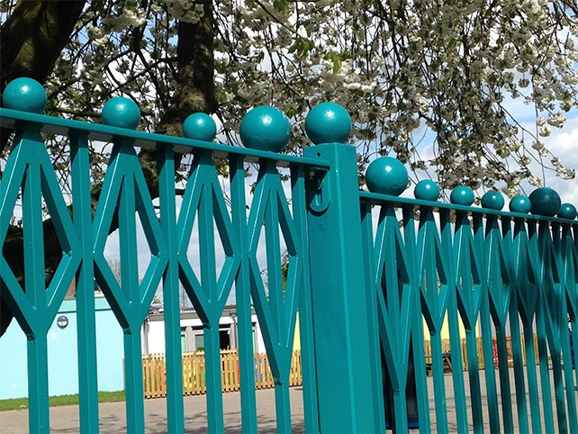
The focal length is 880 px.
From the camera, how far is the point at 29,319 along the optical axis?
158cm

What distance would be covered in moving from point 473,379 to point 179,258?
1.52 m

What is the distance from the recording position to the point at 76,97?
7090mm

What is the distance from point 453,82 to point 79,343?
7.18m

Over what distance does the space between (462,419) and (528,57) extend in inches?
219

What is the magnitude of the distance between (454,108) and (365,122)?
1.15 metres

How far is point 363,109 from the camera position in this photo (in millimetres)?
7266

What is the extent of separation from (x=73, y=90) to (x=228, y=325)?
2260cm

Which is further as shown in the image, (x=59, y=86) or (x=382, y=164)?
(x=59, y=86)

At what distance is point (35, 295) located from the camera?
159 cm

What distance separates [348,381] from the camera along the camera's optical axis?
223 centimetres

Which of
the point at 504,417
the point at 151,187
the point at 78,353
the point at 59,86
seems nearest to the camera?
the point at 78,353

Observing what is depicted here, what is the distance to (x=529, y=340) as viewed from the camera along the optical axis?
3373mm

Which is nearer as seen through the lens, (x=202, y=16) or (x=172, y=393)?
(x=172, y=393)

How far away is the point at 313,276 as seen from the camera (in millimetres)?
2291

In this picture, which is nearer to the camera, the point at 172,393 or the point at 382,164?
the point at 172,393

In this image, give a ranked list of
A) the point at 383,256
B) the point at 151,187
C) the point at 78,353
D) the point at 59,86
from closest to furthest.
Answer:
the point at 78,353 → the point at 383,256 → the point at 151,187 → the point at 59,86

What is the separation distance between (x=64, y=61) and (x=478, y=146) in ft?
12.6

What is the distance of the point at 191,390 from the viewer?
24.0m

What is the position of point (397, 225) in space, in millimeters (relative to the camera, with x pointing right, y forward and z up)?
(321, 2588, -25)

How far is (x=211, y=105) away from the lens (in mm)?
5922

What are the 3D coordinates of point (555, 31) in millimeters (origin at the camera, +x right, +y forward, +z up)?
(2373, 7785, 1653)

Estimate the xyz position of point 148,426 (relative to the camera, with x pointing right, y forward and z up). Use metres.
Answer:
(-2.08, 12.91, -3.09)
